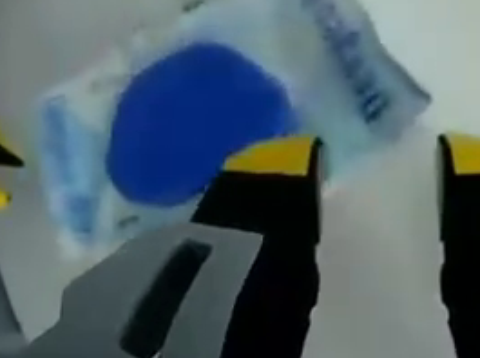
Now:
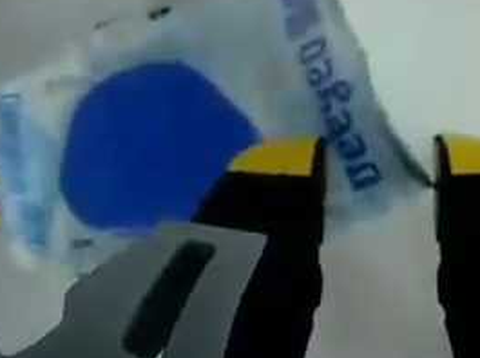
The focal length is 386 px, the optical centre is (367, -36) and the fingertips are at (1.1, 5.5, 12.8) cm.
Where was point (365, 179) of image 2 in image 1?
[376, 108]
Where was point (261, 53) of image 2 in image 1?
[283, 26]
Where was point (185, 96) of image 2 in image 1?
[221, 71]
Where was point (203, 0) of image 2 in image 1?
out of view
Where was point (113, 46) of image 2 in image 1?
[151, 43]
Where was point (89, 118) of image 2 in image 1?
[133, 105]
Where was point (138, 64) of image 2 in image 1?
[176, 51]
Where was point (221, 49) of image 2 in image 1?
[248, 29]
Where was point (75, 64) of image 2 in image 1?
[117, 63]
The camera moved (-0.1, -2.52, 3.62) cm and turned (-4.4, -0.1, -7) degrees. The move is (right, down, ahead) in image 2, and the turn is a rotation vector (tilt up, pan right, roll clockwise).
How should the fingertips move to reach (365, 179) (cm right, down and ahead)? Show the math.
Same point in image 1: (376, 108)
Lens distortion: too large to triangulate
Depth ≈ 11.1 cm
Right of the camera ≈ 0.0 cm
Down from the camera ≈ 7.0 cm
Offset = (right, down, depth) - fingertips = (0.0, 7.0, 11.1) - (1.1, 5.5, 12.8) = (-1.1, 1.5, -1.7) cm
Between the fingers? maybe
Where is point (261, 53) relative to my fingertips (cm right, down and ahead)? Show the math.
Same point in image 1: (283, 26)
Lens distortion: small
Corrected for the turn = (283, 26) rotated by (4.4, 0.1, 7) degrees = (279, -15)
Disparity in y = -15 - 53 = -68 px
Pixels from centre = -15 - (-36) = 21 px
Depth = (focal length · move down - pixels from centre · move ahead) / disparity = (386 · (-2.52) - 21 · 3.62) / (-68) = (-972.72 - 76.02) / (-68) = -1048.74 / (-68) = 15.4 cm
Right of the camera ≈ -4.4 cm
Down from the camera ≈ 3.7 cm
Offset = (right, down, depth) - fingertips = (-4.4, 3.7, 15.4) - (1.1, 5.5, 12.8) = (-5.5, -1.8, 2.6) cm
Between the fingers? no
